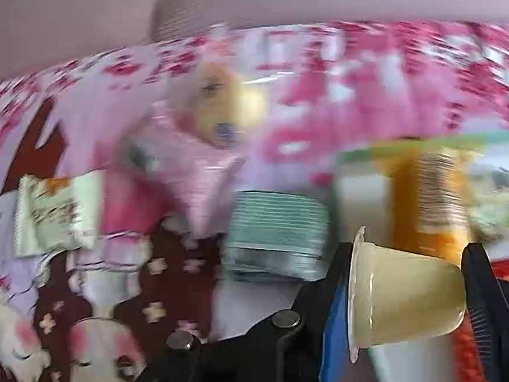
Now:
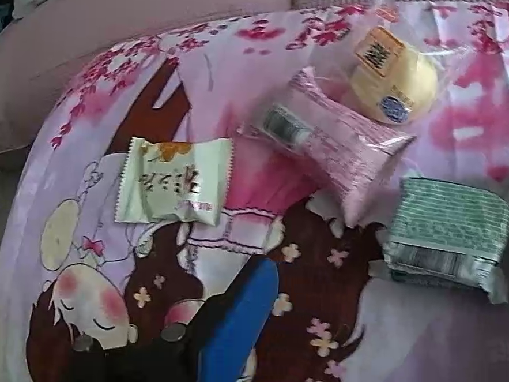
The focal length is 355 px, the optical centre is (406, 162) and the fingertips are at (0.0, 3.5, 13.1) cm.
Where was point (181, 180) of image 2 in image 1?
[64, 212]
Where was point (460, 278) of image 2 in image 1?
[287, 272]
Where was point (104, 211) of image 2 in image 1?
[5, 248]
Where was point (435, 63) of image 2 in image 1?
[263, 89]
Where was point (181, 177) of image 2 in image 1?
[64, 209]
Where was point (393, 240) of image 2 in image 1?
[232, 245]
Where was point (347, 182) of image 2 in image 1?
[192, 200]
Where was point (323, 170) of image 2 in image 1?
[172, 192]
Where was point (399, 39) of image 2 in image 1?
[229, 71]
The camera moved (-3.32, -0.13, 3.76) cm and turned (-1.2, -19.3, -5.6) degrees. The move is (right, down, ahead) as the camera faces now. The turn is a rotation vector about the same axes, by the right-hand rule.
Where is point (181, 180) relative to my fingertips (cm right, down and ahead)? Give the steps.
Same point in image 1: (64, 212)
Lens distortion: too large to triangulate
Depth ≈ 19.5 cm
Right of the camera ≈ -14.5 cm
Down from the camera ≈ 1.1 cm
Offset = (right, down, depth) − fingertips = (-14.5, 1.1, 19.5) − (0.0, 3.5, 13.1) = (-14.5, -2.4, 6.4) cm
Would closing now pinch that exact spot? no
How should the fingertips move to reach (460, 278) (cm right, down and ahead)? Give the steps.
Same point in image 1: (287, 272)
Lens distortion: too large to triangulate
Depth ≈ 15.9 cm
Right of the camera ≈ 2.5 cm
Down from the camera ≈ 5.4 cm
Offset = (right, down, depth) − fingertips = (2.5, 5.4, 15.9) − (0.0, 3.5, 13.1) = (2.5, 1.9, 2.8) cm
Would closing now pinch that exact spot? no
